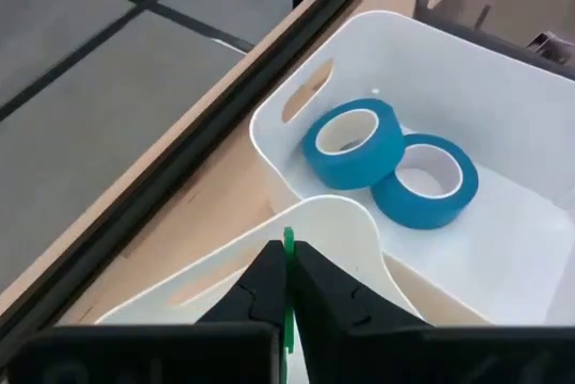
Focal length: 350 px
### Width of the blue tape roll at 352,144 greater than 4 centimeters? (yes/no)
Yes.

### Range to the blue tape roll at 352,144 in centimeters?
Its depth is about 21.7 centimeters.

